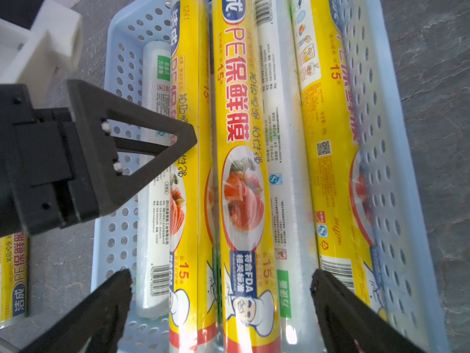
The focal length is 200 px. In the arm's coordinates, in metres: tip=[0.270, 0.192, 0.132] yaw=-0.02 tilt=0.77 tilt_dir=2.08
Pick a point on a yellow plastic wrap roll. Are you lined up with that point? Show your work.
Yellow plastic wrap roll: at (250, 310)
Spot straight below the gripper: (246, 264)
Offset right in the picture: about 0.002 m
Offset up in the picture: about -0.026 m
Picture right, in the arm's axes = (cos(yaw), sin(yaw)) = (cos(-0.02), sin(-0.02)) = (1.000, -0.020)
Picture up, in the arm's axes = (-sin(yaw), cos(yaw)) = (0.020, 1.000)
Move = offset right * picture right + offset up * picture up = 0.002 * (1.000, -0.020) + (-0.026) * (0.020, 1.000) = (0.001, -0.026) m
Target = tip + move = (0.270, 0.192) + (0.001, -0.026) = (0.271, 0.166) m
Length of the move = sqrt(0.001^2 + (-0.026)^2) = 0.026 m
Lined up (within 0.02 m)? 0.026 >= 0.02, so no
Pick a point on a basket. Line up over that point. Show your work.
Basket: at (140, 23)
Spot straight below the gripper: (246, 264)
Offset right in the picture: about -0.135 m
Offset up in the picture: about 0.241 m
Picture right, in the arm's axes = (cos(yaw), sin(yaw)) = (cos(-0.02), sin(-0.02)) = (1.000, -0.020)
Picture up, in the arm's axes = (-sin(yaw), cos(yaw)) = (0.020, 1.000)
Move = offset right * picture right + offset up * picture up = -0.135 * (1.000, -0.020) + 0.241 * (0.020, 1.000) = (-0.130, 0.244) m
Target = tip + move = (0.270, 0.192) + (-0.130, 0.244) = (0.140, 0.436) m
Length of the move = sqrt((-0.130)^2 + 0.244^2) = 0.276 m
Lined up before the move (within 0.02 m)? 0.276 >= 0.02, so no
